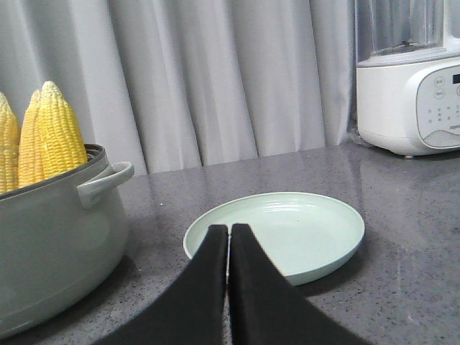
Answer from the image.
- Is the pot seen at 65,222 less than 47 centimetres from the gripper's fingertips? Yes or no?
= Yes
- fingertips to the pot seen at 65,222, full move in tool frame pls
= 14.8 centimetres to the left, 9.7 centimetres down, 18.3 centimetres forward
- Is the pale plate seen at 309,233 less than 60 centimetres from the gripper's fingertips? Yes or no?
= Yes
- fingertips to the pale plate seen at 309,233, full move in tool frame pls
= 9.5 centimetres to the right, 15.6 centimetres down, 25.4 centimetres forward
